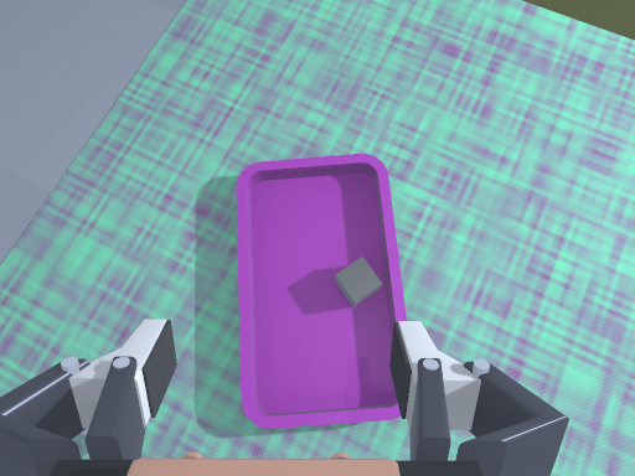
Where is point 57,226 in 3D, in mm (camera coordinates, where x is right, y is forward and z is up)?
(-161, 276, 7)

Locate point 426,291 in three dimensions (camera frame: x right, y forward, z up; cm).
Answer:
(6.2, 25.7, -3.1)

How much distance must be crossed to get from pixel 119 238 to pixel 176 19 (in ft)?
0.54

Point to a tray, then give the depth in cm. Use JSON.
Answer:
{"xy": [303, 295], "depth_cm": 25.6}

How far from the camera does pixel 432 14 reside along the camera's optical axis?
31.1 centimetres

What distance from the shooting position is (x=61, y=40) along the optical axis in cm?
114.1

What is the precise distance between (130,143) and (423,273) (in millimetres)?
203

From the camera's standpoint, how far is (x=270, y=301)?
255mm

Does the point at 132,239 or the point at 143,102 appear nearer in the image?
the point at 132,239

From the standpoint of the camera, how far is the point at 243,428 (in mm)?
240

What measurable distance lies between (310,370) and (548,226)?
0.16m

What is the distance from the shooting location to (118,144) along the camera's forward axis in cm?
29.1

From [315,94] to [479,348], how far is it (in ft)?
0.61

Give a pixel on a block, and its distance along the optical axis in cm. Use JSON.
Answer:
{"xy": [357, 282], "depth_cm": 23.8}

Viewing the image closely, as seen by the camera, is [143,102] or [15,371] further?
[143,102]

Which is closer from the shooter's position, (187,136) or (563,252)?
(563,252)

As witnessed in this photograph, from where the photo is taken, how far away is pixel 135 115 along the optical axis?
0.30m

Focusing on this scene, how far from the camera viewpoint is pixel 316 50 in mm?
306

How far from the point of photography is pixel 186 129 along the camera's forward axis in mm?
292
